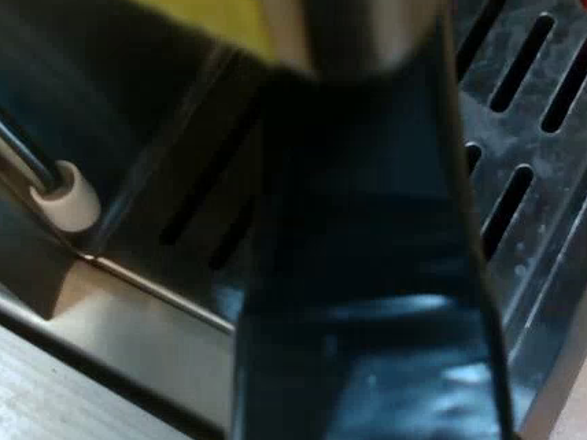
Compute the depth of the spot at pixel 372,410 in camera coordinates. Answer in cm.
7.1

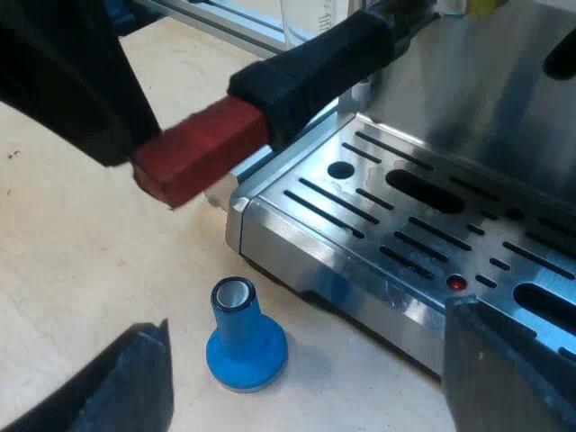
Compute the depth of the wooden table at pixel 72,261 in camera coordinates. Answer in cm.
41.8

